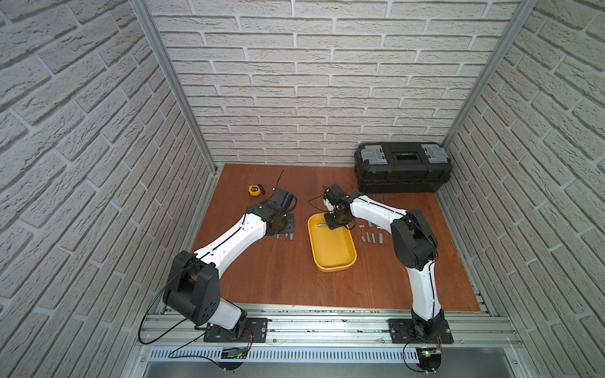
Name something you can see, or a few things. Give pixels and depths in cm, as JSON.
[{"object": "black plastic toolbox", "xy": [380, 167], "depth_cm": 100.7}]
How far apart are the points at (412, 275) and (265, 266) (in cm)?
54.4
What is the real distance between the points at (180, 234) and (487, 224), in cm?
123.9
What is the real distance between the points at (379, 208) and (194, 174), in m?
0.874
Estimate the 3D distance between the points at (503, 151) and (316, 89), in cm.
72.2
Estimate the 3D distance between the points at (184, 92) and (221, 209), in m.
0.517
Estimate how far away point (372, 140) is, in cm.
114.0
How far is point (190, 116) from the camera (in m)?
0.999
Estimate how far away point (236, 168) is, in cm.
123.9
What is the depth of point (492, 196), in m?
0.848
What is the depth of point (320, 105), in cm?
99.1
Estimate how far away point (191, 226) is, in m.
1.062
